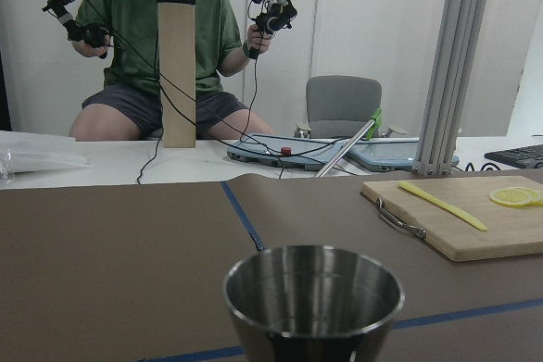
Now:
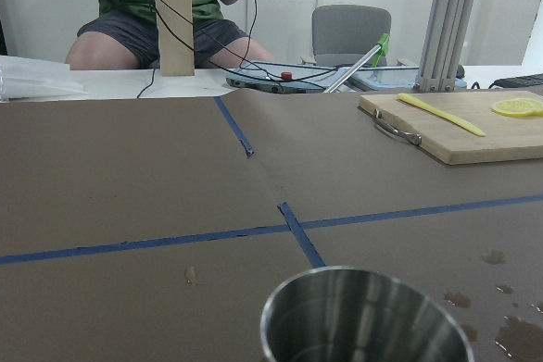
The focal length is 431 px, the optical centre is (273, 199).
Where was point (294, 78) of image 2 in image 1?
[293, 153]
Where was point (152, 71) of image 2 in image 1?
[155, 144]
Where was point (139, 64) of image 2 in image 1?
[141, 134]
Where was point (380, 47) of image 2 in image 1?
[374, 121]
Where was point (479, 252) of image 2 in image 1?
out of view
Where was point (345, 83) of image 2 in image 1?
[342, 158]
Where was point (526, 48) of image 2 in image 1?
[511, 117]
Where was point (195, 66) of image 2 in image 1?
[197, 138]
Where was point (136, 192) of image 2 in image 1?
[151, 297]
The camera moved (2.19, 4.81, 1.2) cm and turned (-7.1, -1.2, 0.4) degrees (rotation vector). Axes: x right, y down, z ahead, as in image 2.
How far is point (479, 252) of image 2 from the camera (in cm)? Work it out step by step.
Match in image 1: out of view, so can't triangulate
Estimated depth ≈ 33.8 cm
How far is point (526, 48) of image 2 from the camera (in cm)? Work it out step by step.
Match in image 1: (511, 117)
Lens distortion: small
Corrected for the turn = (511, 117) rotated by (7.1, 1.2, -0.4) degrees = (530, 57)
Parallax in y = 57 − 48 = 9 px, too small to triangulate
Estimated depth ≈ 235.3 cm
